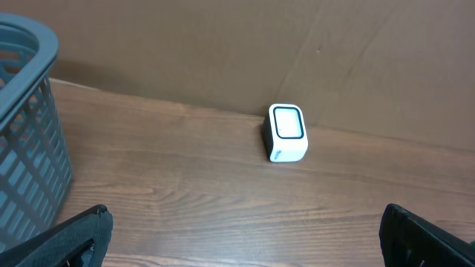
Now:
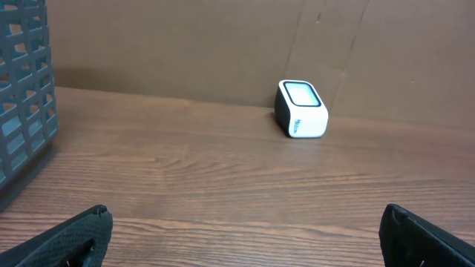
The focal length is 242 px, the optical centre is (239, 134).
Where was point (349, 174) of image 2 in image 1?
[310, 208]
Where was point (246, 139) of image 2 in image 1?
[231, 164]
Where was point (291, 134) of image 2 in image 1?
[271, 160]
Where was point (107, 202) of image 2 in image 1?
[117, 238]
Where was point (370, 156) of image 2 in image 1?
[335, 185]
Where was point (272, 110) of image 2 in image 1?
[262, 120]
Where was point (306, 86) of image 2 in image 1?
[295, 112]
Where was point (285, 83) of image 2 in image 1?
[275, 109]
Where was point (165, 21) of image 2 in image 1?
[163, 34]
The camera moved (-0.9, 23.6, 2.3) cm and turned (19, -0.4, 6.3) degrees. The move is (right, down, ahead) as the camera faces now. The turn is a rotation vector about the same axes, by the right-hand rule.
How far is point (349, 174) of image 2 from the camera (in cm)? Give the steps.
Match in image 1: (310, 208)
Lens distortion: small
With the camera's turn undone = (310, 208) rotated by (-19, 0.4, -6.3) degrees = (338, 299)
Shift in y = 299 − 174 = 125 px
Pixels from centre = 299 − 134 = 165 px
Depth = (focal length × move down − pixels from centre × move ahead) / shift = (242 × 23.6 − 165 × 2.3) / 125 = (5711.2 − 379.5) / 125 = 5331.7 / 125 = 42.7 cm
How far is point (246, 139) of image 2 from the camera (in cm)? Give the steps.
Match in image 1: (231, 164)
Lens distortion: small
With the camera's turn undone = (231, 164) rotated by (-19, 0.4, -6.3) degrees = (240, 253)
Shift in y = 253 − 139 = 114 px
Pixels from centre = 253 − 134 = 119 px
Depth = (focal length × move down − pixels from centre × move ahead) / shift = (242 × 23.6 − 119 × 2.3) / 114 = (5711.2 − 273.7) / 114 = 5437.5 / 114 = 47.7 cm
